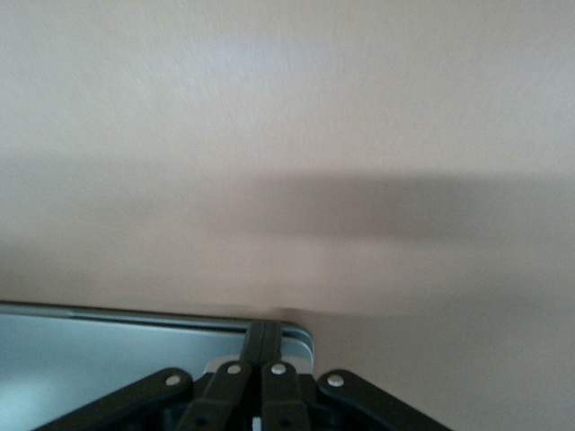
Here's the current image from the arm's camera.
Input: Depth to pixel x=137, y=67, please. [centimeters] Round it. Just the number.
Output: 16
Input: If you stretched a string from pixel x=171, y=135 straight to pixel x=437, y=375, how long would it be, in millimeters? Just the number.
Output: 181
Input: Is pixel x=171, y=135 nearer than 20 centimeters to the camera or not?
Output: yes
